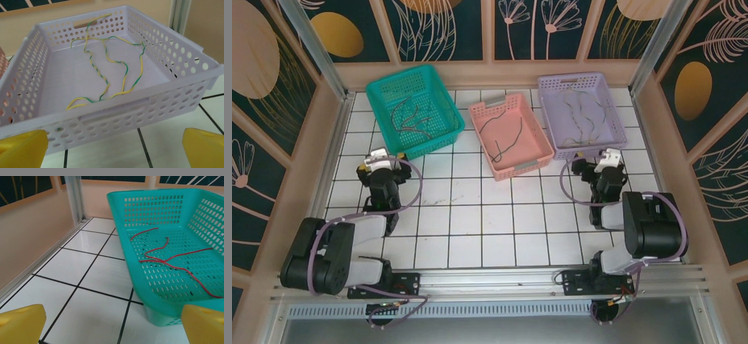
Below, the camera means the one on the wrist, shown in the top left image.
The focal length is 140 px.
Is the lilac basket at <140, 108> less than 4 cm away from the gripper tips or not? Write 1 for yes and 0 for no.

0

